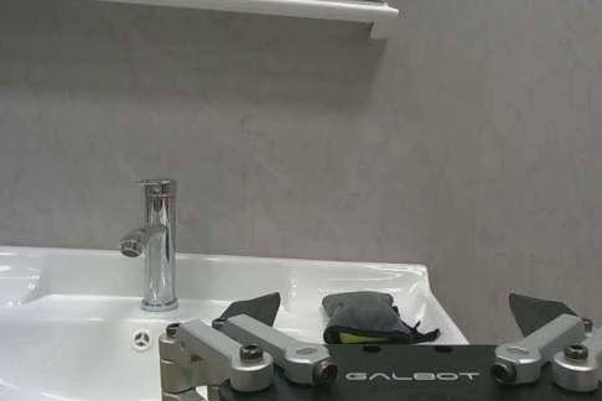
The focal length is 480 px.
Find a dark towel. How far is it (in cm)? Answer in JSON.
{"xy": [366, 316], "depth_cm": 58.8}
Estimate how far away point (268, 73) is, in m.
0.749
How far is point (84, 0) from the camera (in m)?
0.721
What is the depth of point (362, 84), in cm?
76.1
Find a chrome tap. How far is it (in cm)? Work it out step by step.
Location: (157, 244)
Edges: (147, 180), (150, 311)
Size in the image = √((150 - 147)² + (311 - 180)²) = 131 px
Actual size ≈ 18.9 cm
Distance = focal length × actual size / size in the image = 480 × 18.9 / 131 = 69.3 cm
